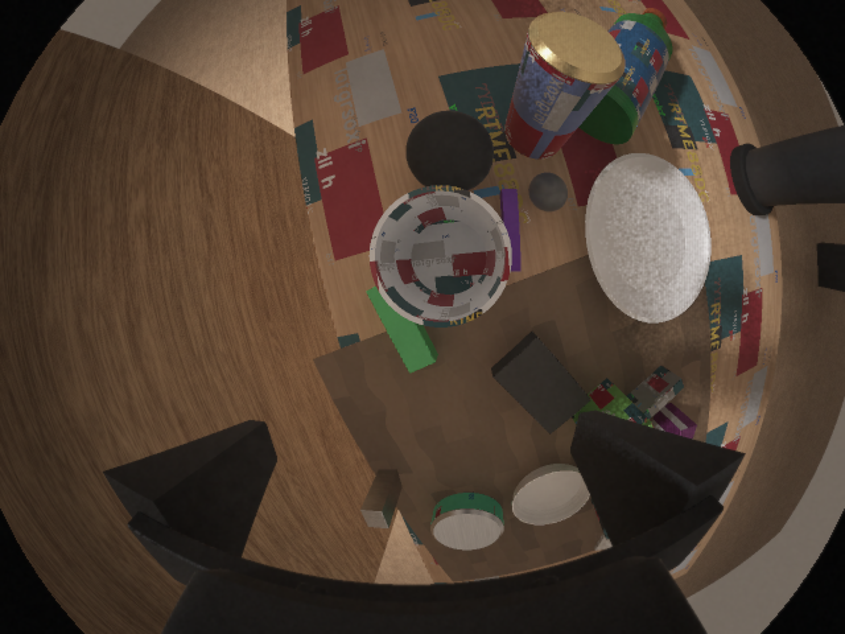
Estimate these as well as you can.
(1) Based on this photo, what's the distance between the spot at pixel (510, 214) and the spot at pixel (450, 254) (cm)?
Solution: 6.0 centimetres
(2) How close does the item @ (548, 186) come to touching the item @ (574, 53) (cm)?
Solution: 1.6 centimetres
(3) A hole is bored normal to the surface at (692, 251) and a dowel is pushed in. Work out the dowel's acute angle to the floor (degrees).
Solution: 60 deg
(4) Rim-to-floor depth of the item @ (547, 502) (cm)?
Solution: 1.8 centimetres
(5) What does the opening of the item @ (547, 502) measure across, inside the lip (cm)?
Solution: 8.9 centimetres
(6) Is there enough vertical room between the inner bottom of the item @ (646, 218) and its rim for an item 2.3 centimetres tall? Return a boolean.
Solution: false
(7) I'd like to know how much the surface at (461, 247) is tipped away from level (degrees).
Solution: 0 deg
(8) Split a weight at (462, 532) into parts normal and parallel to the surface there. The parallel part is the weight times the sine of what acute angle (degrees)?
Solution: 0 deg
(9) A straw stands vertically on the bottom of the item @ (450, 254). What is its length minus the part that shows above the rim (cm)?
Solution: 8.1 centimetres
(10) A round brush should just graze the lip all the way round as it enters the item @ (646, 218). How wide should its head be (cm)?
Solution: 14.7 centimetres
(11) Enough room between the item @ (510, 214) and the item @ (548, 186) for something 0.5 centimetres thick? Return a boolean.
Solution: true
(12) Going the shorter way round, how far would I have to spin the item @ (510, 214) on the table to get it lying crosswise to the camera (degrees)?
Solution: 87 deg
